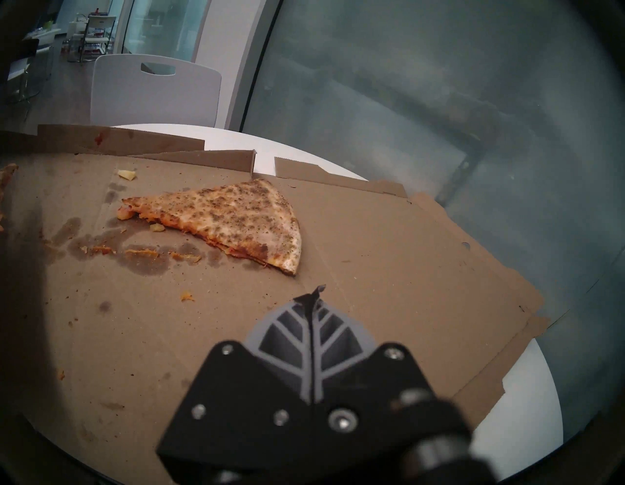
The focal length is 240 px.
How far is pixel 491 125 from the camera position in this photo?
512 millimetres

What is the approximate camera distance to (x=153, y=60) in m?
0.642

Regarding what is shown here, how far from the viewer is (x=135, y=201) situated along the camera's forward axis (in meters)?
0.232

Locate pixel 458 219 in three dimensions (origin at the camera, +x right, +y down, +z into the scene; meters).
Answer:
(0.419, -0.051, 0.632)

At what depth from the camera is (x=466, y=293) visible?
1.215 ft

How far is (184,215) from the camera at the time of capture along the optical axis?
0.819 feet

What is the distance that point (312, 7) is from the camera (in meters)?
0.720

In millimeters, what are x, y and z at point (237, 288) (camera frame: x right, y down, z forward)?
(-68, 48, 222)

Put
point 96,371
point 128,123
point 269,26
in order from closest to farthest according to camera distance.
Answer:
point 96,371 → point 128,123 → point 269,26

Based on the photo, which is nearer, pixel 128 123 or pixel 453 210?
pixel 453 210

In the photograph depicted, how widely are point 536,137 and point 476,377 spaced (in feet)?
1.838

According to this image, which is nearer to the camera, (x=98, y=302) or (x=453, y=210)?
(x=98, y=302)

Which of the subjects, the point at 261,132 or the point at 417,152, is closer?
the point at 417,152

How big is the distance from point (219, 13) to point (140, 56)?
60.1 cm

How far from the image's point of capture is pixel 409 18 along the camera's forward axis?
0.552m

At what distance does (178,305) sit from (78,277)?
0.087 m

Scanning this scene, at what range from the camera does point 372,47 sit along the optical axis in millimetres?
646

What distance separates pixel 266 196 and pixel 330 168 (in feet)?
0.972

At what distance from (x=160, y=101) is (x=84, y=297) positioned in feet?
2.809

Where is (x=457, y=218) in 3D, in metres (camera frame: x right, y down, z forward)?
(0.418, -0.052, 0.633)

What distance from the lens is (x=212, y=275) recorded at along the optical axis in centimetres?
22.1

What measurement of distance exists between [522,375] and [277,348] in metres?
0.410

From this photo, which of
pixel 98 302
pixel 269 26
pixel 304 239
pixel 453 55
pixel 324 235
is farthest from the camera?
pixel 269 26
